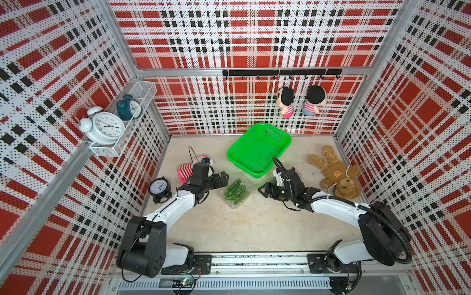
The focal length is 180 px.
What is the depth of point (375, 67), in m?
0.88
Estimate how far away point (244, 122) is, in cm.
124.0
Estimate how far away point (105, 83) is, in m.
0.73
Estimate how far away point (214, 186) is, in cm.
80.6
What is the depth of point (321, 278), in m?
0.72
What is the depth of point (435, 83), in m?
0.63
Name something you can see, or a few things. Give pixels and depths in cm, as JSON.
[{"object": "hanging doll blue pants", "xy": [316, 95], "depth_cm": 93.8}, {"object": "white twin-bell alarm clock", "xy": [100, 128], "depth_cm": 62.3}, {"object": "teal alarm clock", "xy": [128, 108], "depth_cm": 72.3}, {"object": "small circuit board with wires", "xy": [180, 282], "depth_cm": 71.0}, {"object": "green plastic basket", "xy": [256, 152], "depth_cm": 113.9}, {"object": "black hook rail", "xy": [305, 72], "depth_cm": 89.6}]
